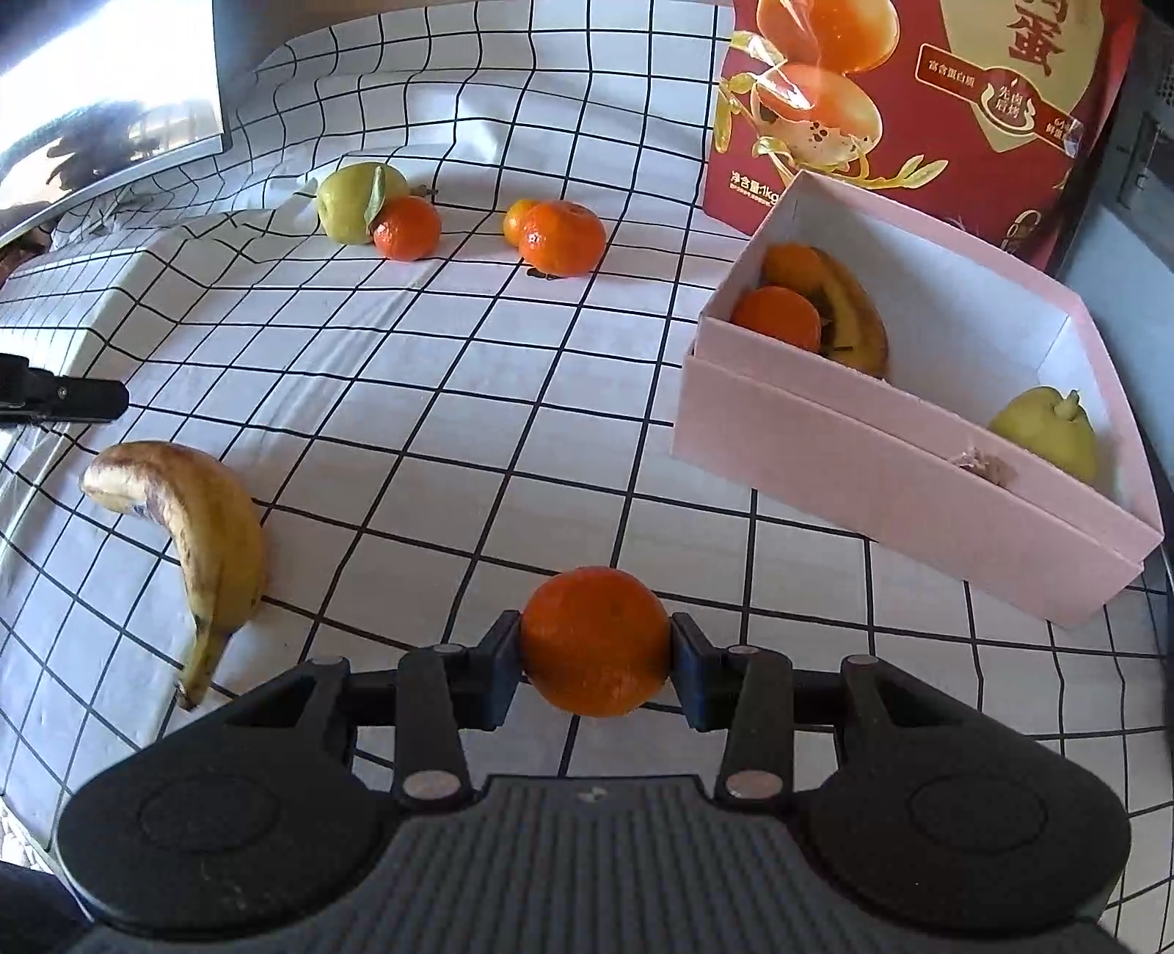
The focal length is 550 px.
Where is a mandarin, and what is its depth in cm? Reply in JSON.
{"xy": [596, 647], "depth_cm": 11.5}
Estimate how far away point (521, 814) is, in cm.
5.2
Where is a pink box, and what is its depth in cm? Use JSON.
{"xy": [862, 452], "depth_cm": 16.8}
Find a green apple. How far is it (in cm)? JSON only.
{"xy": [352, 194], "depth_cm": 29.1}
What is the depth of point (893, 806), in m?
0.049
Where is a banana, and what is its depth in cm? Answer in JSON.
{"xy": [173, 485], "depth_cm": 15.0}
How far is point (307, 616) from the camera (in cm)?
17.3
